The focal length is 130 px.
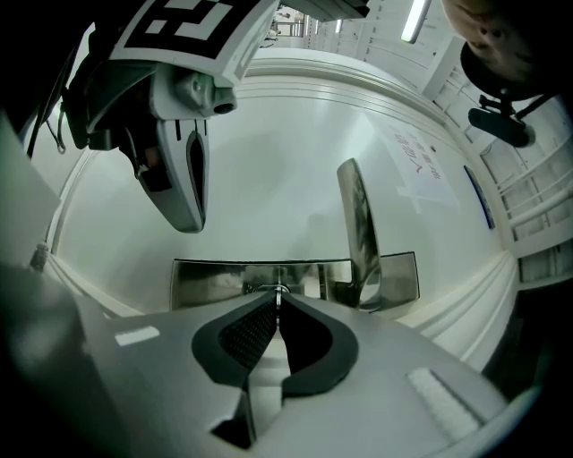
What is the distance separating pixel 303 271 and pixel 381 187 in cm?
19.4

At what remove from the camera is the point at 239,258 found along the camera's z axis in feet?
0.50

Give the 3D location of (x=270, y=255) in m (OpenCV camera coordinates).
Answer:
(-0.017, 0.035, 0.155)

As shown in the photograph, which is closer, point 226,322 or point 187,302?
point 226,322

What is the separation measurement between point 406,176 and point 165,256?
44.1 centimetres

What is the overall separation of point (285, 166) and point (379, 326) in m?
0.21

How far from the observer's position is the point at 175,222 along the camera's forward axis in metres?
0.09

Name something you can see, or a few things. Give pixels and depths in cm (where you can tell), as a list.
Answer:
- lever handle [359,223]: 10.2 cm
- small metal key [278,290]

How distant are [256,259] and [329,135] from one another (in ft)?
0.88

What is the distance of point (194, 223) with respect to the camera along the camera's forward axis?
3.54 inches

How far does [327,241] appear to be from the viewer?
0.16 meters

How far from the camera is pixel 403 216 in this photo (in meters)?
0.18

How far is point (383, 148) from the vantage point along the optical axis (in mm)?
237

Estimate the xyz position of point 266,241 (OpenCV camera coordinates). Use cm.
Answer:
(-2.3, 1.8, 16.1)

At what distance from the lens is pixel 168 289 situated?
0.427 ft

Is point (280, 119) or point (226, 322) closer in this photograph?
point (226, 322)

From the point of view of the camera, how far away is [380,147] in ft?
0.78

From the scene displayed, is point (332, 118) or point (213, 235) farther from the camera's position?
point (332, 118)
